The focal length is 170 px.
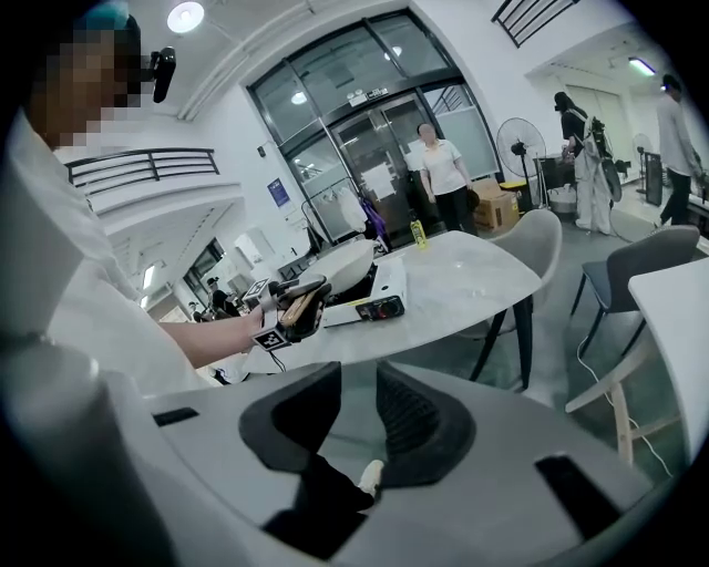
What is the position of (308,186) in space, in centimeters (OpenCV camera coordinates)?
(-92.5, -176.6, 281.5)

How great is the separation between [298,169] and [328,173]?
596 mm

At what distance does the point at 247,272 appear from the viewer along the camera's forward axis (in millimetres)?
3120

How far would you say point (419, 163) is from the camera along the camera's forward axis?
234.7cm

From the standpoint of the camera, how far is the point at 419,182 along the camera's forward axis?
249.5 centimetres

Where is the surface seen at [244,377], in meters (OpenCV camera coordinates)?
(-1.404, 1.178, 1.673)

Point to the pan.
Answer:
[339, 263]

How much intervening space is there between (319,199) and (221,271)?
2747 mm

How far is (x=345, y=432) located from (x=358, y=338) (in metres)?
0.843

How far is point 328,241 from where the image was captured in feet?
9.918

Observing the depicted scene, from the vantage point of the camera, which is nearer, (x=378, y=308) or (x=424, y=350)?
(x=378, y=308)

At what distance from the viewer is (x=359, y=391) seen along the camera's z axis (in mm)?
1052

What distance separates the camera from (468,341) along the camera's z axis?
1.016m

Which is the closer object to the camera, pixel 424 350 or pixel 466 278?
pixel 466 278

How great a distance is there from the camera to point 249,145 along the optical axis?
2.234 m

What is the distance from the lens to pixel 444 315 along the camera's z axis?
406 millimetres

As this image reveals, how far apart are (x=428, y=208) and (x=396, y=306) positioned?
2.825 metres

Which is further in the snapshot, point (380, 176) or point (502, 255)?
point (380, 176)
